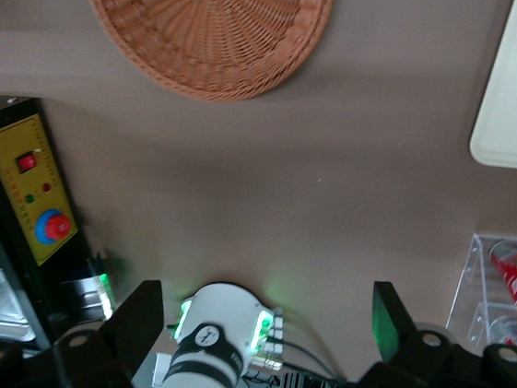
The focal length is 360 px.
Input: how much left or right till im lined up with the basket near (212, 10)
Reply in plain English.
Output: The horizontal offset in the image from the tool tip to the basket is 9.4 centimetres to the left.
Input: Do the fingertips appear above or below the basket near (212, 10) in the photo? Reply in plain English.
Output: In the photo, the fingertips are below the basket near (212, 10).
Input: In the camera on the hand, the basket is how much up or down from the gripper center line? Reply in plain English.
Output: In gripper coordinates, the vertical delta from the gripper's pointing axis to the basket is 20.7 centimetres up.
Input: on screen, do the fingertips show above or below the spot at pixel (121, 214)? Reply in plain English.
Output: In the 2D image, the fingertips are below the spot at pixel (121, 214).
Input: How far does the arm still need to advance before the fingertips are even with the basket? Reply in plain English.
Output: For the fingertips to be even with the basket, the arm must advance 33.0 centimetres.
